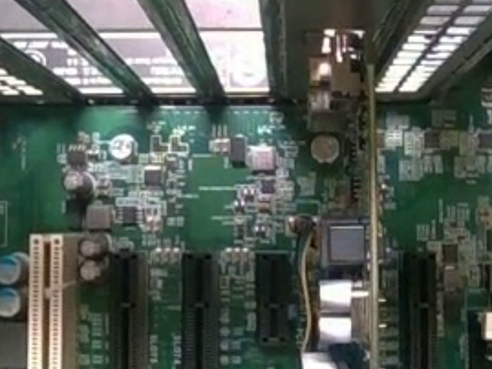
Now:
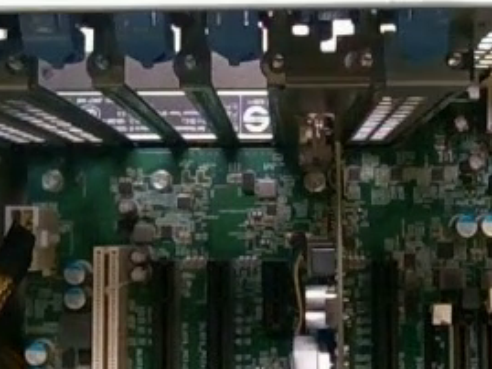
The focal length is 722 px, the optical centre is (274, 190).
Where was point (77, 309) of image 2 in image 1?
[11, 317]
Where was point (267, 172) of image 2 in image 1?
[263, 137]
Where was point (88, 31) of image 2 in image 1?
out of view
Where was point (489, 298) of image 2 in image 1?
out of view
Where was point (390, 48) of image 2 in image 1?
out of view
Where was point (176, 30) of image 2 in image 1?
out of view
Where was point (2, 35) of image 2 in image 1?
out of view
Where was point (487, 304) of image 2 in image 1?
out of view
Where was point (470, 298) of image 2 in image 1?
out of view
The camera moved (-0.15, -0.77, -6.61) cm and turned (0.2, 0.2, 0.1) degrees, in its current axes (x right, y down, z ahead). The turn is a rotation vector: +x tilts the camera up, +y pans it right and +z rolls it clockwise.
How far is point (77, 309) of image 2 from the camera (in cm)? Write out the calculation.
Same point in image 1: (11, 317)
Lens distortion: small
Corrected for the turn = (11, 317) rotated by (-0.2, -0.2, -0.1) degrees = (8, 320)
Disparity in x = 8 - 77 = -69 px
Pixels from centre = 8 - 274 = -266 px
Depth = (focal length · move right - pixels from centre · move ahead) / disparity = (722 · (-0.15) - (-266) · (-6.61)) / (-69) = (-108.3 - 1758.26) / (-69) = -1866.56 / (-69) = 27.1 cm
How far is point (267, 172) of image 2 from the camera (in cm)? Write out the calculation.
Same point in image 1: (263, 137)
Lens distortion: small
Corrected for the turn = (263, 137) rotated by (-0.2, -0.2, -0.1) degrees = (260, 140)
Disparity in y = 140 - 172 = -32 px
Pixels from centre = 140 - 190 = -50 px
Depth = (focal length · move down - pixels from centre · move ahead) / disparity = (722 · (-0.77) - (-50) · (-6.61)) / (-32) = (-555.94 - 330.5) / (-32) = -886.44 / (-32) = 27.7 cm
